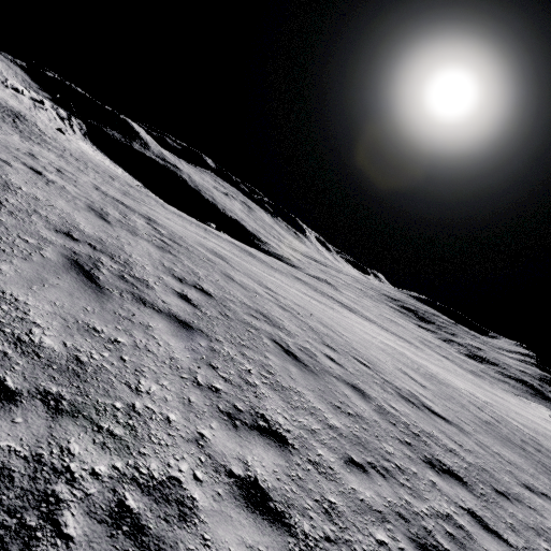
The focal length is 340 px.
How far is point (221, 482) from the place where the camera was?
113 inches

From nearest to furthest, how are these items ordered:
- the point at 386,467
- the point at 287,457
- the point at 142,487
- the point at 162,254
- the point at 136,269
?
the point at 142,487 < the point at 287,457 < the point at 386,467 < the point at 136,269 < the point at 162,254

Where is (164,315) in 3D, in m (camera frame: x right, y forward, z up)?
(-1.75, 5.25, -0.64)

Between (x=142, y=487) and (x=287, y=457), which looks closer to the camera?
(x=142, y=487)

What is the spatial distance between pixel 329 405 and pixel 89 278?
431 centimetres

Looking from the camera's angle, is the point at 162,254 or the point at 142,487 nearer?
the point at 142,487

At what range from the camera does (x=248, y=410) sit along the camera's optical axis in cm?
416

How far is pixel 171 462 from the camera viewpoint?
2.74 meters

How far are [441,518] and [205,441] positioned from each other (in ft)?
11.4

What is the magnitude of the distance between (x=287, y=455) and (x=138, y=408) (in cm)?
176

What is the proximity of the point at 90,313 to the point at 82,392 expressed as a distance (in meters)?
1.47

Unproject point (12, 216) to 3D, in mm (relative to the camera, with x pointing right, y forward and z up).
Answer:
(-4189, 5196, 928)

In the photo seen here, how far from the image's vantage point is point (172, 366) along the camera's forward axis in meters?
4.06

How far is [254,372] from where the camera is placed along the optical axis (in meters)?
5.26

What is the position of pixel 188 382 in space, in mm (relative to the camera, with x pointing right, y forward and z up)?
(-1038, 3950, -1283)

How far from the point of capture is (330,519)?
325 centimetres

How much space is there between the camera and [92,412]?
2711 millimetres

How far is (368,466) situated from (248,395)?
6.21 ft

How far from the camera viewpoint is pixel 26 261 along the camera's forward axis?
4248mm

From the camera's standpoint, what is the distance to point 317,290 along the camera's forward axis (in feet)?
183

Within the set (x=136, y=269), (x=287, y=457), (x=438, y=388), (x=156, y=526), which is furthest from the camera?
(x=438, y=388)

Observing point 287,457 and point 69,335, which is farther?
point 287,457

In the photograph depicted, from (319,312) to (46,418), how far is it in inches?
547
